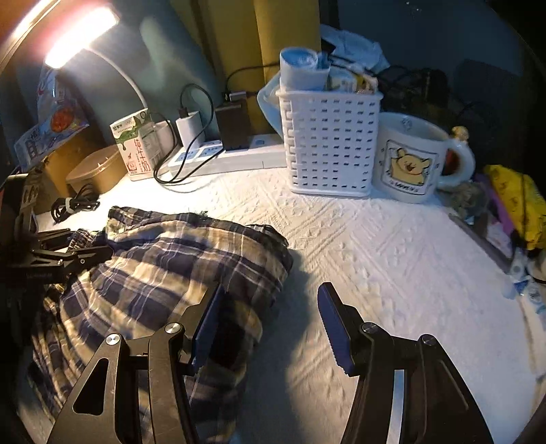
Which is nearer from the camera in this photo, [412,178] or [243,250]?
[243,250]

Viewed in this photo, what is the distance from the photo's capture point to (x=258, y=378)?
4.47 inches

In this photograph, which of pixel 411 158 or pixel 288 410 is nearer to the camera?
pixel 288 410

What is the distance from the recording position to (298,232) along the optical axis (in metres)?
0.195

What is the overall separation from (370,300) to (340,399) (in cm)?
7.5

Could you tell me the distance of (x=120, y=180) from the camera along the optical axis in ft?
1.095

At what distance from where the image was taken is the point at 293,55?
128 mm

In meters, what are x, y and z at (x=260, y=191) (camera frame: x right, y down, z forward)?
(-0.012, -0.050, 0.245)

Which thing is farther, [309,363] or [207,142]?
[207,142]

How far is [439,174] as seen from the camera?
0.556 feet

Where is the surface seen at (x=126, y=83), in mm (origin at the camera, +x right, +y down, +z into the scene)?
(-246, -256, 224)

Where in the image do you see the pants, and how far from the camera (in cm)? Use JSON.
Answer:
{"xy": [164, 266], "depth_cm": 13.0}

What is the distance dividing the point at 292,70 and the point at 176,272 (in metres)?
0.175

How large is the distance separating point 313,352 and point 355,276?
6.8cm

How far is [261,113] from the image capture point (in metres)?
0.254

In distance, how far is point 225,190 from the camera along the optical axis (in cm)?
25.5

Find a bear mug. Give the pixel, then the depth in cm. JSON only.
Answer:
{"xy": [410, 161], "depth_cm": 16.8}

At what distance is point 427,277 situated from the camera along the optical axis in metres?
0.139

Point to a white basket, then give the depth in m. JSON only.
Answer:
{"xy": [328, 143], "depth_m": 0.180}
